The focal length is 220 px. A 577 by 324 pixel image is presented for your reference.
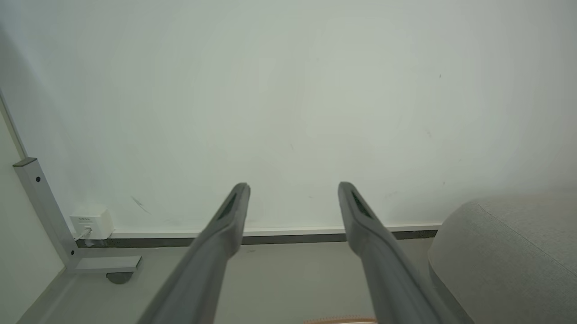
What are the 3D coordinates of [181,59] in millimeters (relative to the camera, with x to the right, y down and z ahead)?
(-262, -274, 528)

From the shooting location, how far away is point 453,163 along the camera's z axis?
0.748m

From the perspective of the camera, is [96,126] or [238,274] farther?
[238,274]

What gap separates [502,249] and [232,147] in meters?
0.679

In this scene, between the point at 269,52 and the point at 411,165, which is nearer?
the point at 269,52

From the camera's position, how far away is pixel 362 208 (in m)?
0.091

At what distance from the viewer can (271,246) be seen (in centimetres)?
80.8

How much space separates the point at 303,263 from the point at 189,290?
0.745 metres

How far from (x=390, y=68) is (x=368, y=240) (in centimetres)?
64.5

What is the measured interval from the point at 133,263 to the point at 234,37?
65.9cm

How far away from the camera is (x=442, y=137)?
69.7 centimetres

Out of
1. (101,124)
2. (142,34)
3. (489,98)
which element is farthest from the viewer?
(489,98)

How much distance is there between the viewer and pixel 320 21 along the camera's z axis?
524 millimetres

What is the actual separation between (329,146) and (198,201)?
449 millimetres

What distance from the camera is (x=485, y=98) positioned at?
0.652 meters

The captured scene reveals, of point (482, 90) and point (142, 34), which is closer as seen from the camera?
point (142, 34)

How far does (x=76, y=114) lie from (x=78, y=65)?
127 mm

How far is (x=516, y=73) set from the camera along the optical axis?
24.65 inches

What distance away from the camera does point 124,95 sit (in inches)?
21.49

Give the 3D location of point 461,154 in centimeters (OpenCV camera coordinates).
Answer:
(58.7, -6.0, 73.3)

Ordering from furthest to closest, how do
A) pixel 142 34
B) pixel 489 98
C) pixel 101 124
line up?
pixel 489 98 → pixel 101 124 → pixel 142 34

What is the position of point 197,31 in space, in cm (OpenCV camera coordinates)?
(-21.4, -33.1, 50.6)

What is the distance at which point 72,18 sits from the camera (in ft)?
1.524
